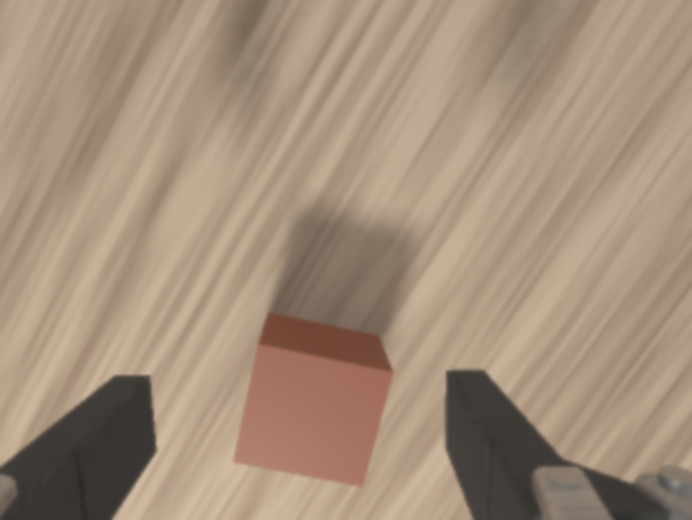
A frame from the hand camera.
Distance (the block located at (313, 401), the surface at (318, 509)) - 7 cm
the block located at (313, 401) depth from viewpoint - 16 cm
the surface at (394, 67) ↔ the surface at (350, 297) distance - 8 cm
the surface at (350, 297) camera distance - 19 cm
